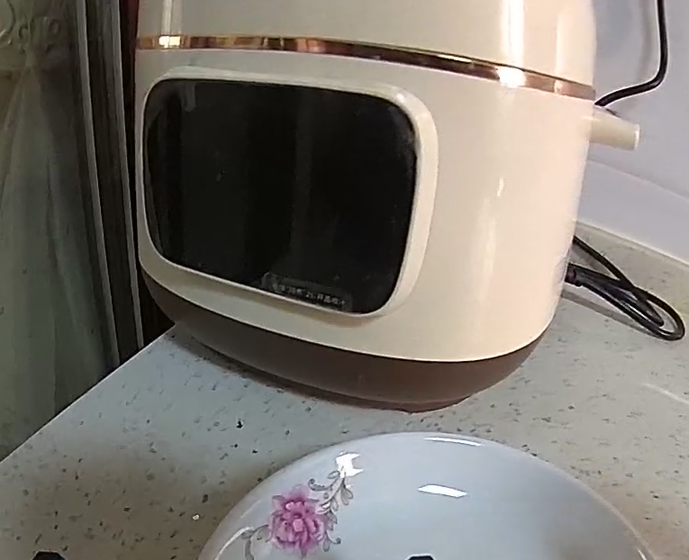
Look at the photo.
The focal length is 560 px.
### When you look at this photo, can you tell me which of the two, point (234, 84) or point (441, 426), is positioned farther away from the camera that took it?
point (441, 426)

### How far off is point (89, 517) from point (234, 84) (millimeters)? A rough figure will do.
163 mm

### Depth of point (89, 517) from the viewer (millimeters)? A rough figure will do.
170 mm

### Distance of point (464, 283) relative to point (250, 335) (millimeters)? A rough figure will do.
89 mm

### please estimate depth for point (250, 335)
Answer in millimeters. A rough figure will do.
226 mm

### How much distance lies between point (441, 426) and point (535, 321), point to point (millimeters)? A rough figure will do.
64 mm

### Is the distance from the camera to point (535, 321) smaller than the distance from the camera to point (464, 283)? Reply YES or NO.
NO

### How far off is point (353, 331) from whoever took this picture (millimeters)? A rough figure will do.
206 mm

